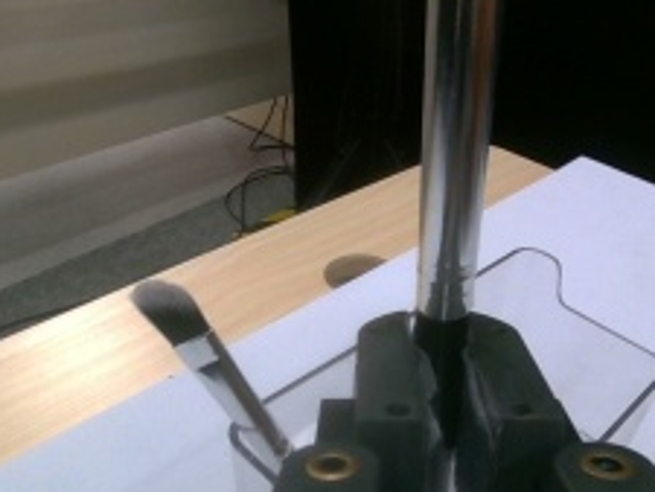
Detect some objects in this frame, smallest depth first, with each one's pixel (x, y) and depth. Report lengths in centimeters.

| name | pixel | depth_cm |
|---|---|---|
| makeup brush | [170, 307] | 12.4 |
| black cable | [237, 199] | 181.0 |

